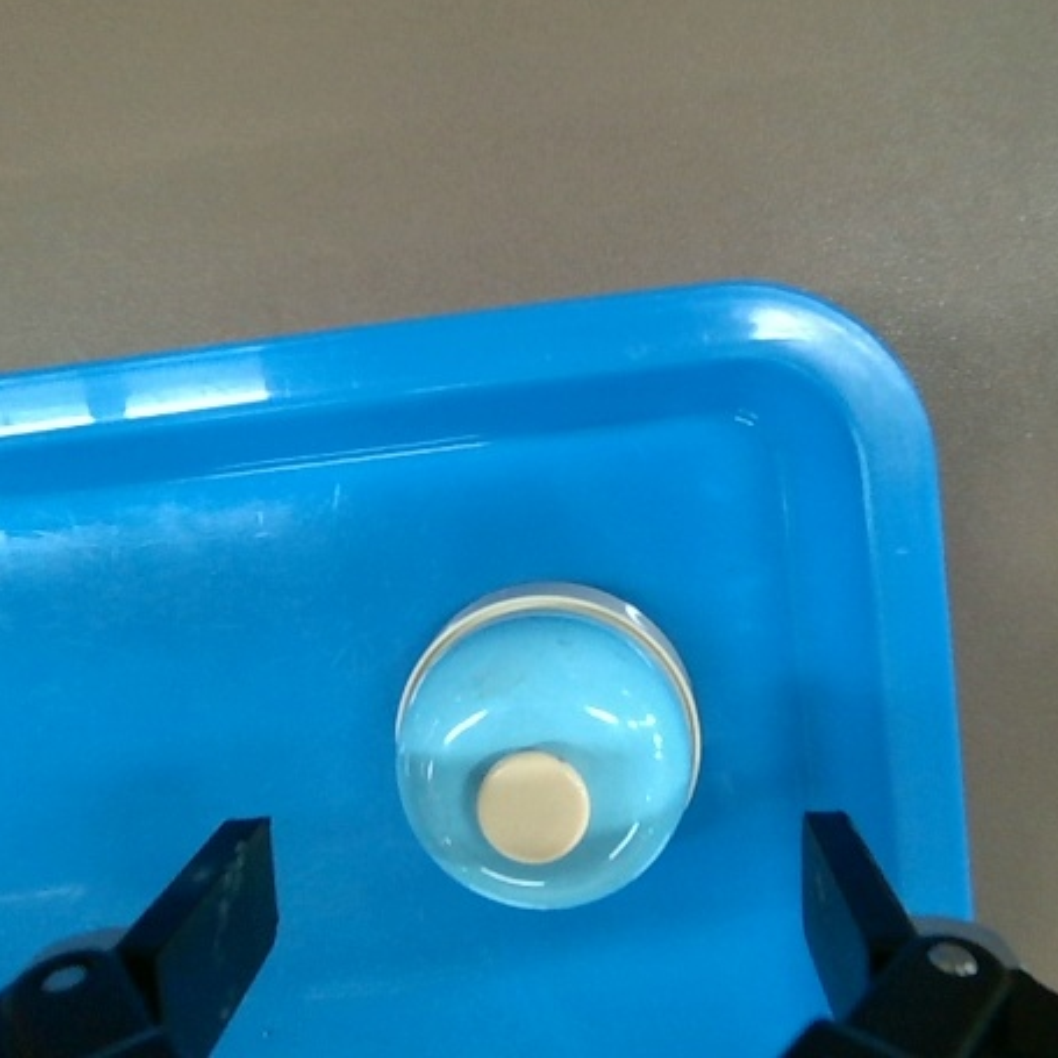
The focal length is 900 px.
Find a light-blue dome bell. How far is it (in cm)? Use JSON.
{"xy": [542, 733], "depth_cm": 16.2}
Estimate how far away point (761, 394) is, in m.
0.18
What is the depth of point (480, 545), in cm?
19.6
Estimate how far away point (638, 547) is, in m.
0.20
